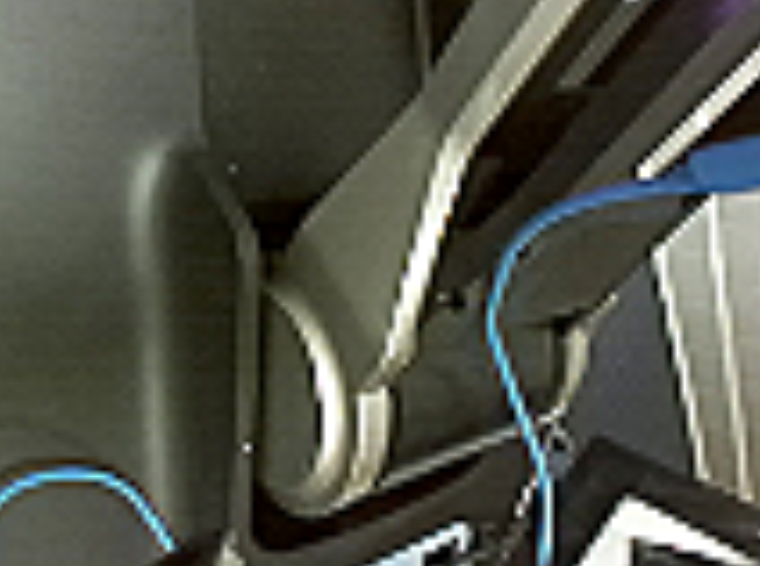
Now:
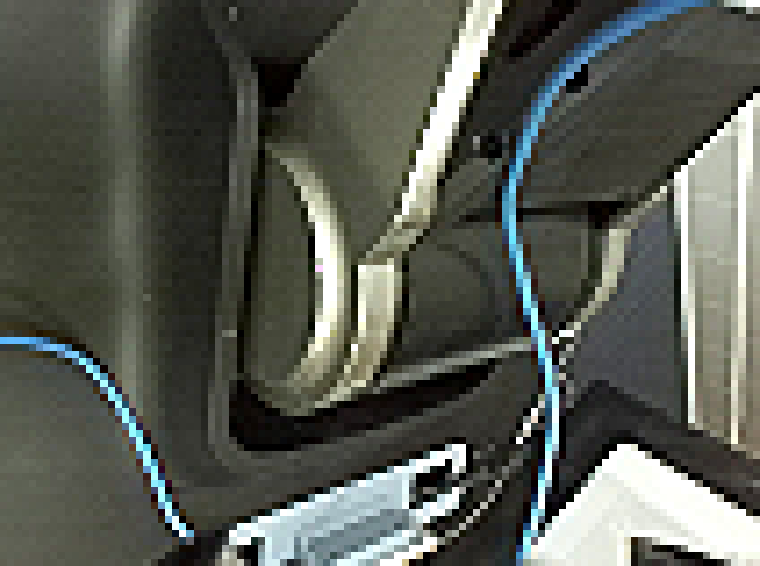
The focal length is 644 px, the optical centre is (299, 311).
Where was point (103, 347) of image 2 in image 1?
[137, 470]
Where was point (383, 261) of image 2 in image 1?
[375, 390]
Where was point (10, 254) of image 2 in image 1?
[56, 398]
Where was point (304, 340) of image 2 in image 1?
[312, 456]
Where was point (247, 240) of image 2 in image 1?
[256, 367]
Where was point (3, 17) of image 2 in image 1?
[46, 208]
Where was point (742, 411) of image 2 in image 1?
[746, 453]
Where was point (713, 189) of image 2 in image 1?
[686, 243]
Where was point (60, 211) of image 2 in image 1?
[96, 357]
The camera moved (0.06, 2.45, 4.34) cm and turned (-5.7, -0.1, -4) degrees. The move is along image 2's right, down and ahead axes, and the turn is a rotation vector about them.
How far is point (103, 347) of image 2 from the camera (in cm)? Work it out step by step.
Match in image 1: (137, 470)
Lens distortion: small
Corrected for the turn = (137, 470) rotated by (5.7, 0.1, 4) degrees = (133, 392)
Shift in y = 392 - 347 = 45 px
Pixels from centre = 392 - 311 = 81 px
Depth = (focal length · move down - pixels from centre · move ahead) / shift = (644 · 2.45 - 81 · 4.34) / 45 = (1577.8 - 351.54) / 45 = 1226.26 / 45 = 27.3 cm
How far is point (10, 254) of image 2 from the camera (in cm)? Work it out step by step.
Match in image 1: (56, 398)
Lens distortion: small
Corrected for the turn = (56, 398) rotated by (5.7, 0.1, 4) degrees = (56, 317)
Shift in y = 317 - 254 = 63 px
Pixels from centre = 317 - 311 = 6 px
Depth = (focal length · move down - pixels from centre · move ahead) / shift = (644 · 2.45 - 6 · 4.34) / 63 = (1577.8 - 26.04) / 63 = 1551.76 / 63 = 24.6 cm
